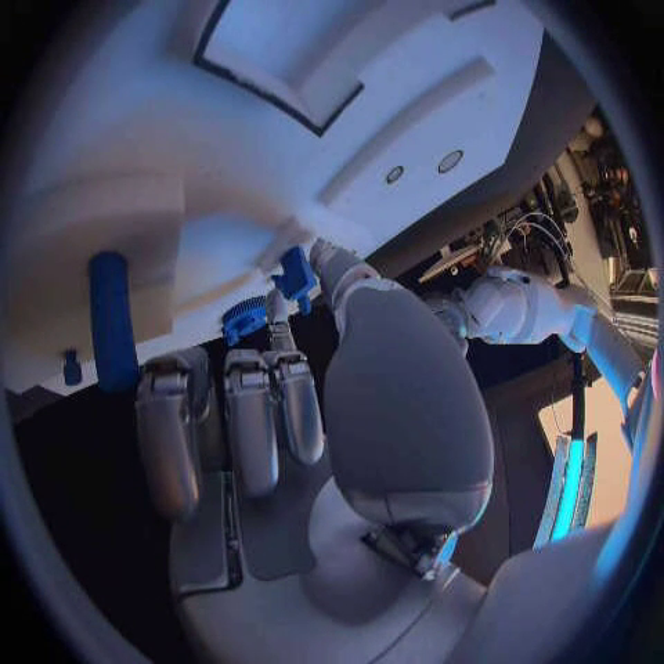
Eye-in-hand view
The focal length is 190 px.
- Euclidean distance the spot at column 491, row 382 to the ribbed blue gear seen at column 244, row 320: 308.6 cm
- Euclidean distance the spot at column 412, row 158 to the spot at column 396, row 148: 1.8 cm
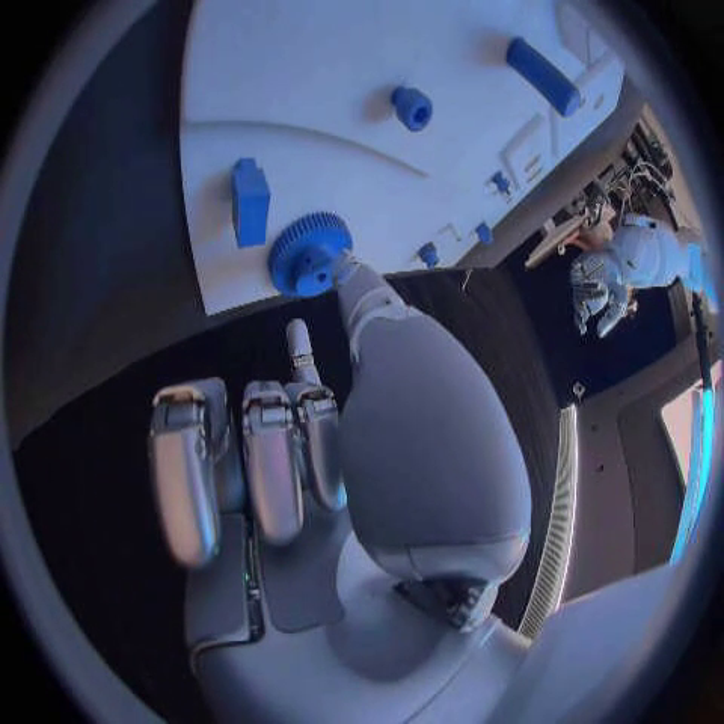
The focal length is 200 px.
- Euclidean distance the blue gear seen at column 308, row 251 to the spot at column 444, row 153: 10.9 cm
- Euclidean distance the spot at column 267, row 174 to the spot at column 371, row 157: 5.7 cm
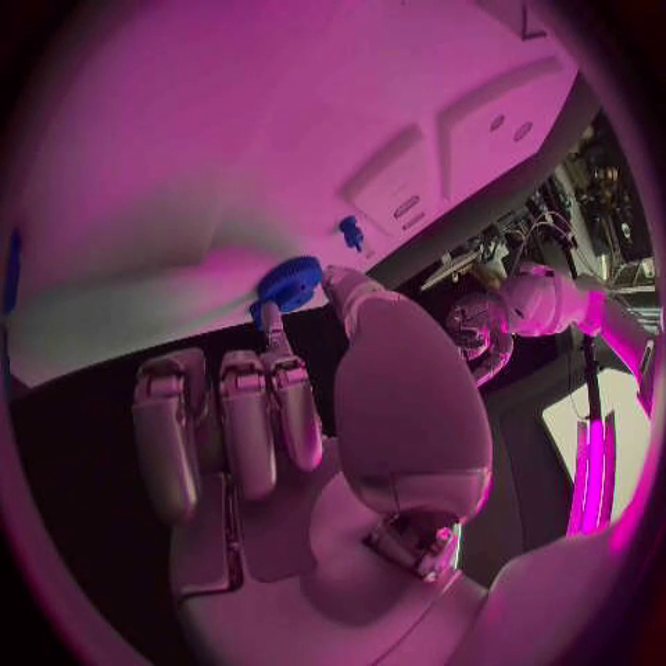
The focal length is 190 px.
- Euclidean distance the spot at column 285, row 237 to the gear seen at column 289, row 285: 4.1 cm
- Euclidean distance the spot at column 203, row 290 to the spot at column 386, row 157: 13.1 cm
